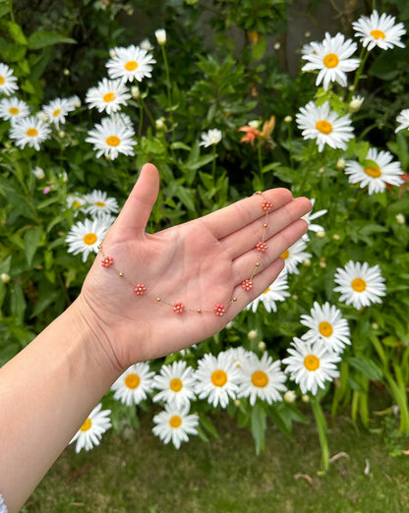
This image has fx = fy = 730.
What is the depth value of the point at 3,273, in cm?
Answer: 103.1
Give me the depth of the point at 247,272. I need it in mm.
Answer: 904
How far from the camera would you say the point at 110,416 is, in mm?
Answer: 1048
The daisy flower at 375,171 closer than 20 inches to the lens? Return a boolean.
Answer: false
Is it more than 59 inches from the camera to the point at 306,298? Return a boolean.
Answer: false
